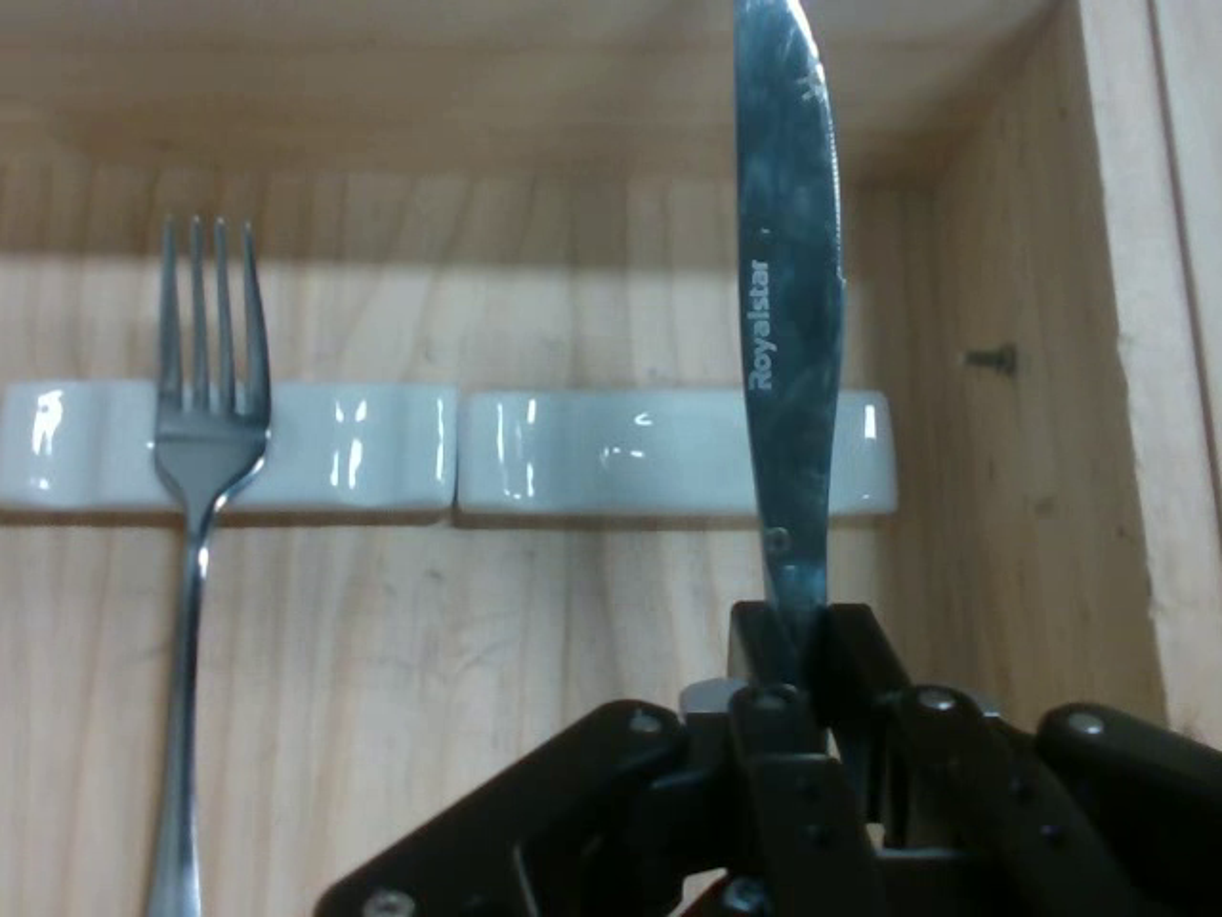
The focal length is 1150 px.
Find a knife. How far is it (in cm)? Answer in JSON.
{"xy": [787, 323], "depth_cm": 17.8}
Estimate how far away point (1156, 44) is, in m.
0.24
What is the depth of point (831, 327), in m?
0.18
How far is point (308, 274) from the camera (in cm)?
31.7
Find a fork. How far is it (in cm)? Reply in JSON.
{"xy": [201, 499], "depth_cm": 28.7}
